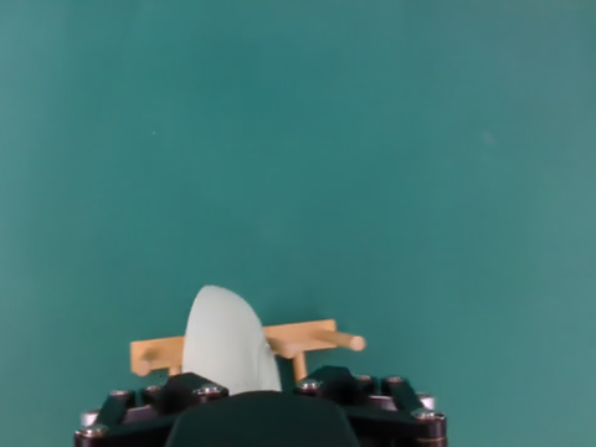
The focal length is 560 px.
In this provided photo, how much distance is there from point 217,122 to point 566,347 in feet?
1.174

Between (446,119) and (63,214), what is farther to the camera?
(446,119)

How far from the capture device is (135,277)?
43.1 centimetres

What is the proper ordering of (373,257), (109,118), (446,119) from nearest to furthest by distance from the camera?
1. (109,118)
2. (373,257)
3. (446,119)

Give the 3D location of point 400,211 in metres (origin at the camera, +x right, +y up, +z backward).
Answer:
(0.088, 0.010, -0.488)

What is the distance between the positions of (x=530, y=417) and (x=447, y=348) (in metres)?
0.093

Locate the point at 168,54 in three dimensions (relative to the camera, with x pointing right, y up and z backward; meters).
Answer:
(-0.108, 0.141, -0.464)

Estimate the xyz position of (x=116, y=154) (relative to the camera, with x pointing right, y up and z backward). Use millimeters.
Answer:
(-145, 55, -442)

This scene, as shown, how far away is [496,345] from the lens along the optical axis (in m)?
0.488

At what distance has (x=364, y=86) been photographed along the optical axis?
1.636 feet

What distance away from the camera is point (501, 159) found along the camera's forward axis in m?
0.516

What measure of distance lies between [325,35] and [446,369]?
0.304 metres

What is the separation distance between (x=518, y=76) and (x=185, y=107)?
307mm

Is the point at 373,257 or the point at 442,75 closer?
the point at 373,257

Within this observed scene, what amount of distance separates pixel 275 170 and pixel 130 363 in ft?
0.629

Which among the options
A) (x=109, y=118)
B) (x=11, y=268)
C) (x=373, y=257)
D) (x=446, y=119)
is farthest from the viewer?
(x=446, y=119)

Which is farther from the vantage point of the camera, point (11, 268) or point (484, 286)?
point (484, 286)

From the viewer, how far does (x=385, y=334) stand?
469mm

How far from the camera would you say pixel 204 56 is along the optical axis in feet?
1.545

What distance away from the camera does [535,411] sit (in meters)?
0.487

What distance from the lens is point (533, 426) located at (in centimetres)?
48.5

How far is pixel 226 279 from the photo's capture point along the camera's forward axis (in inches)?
17.58

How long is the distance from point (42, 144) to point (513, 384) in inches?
17.07
